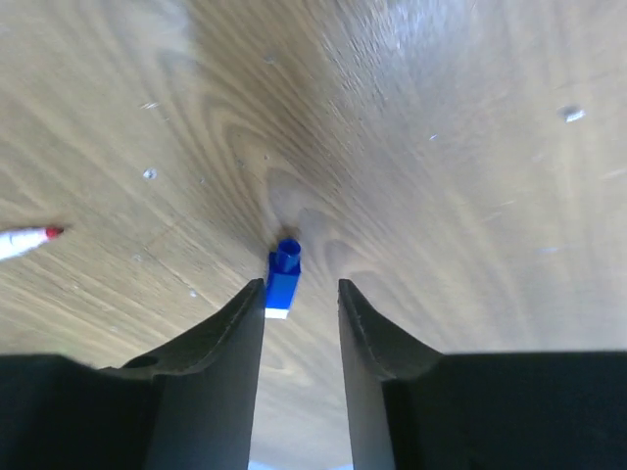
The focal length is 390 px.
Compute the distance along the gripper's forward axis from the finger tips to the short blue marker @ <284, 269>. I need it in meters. That'd be 0.007 m.
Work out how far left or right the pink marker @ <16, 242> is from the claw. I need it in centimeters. Roughly 10.1 cm left for the pink marker @ <16, 242>.
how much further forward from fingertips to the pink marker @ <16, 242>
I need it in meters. Close to 0.005 m.
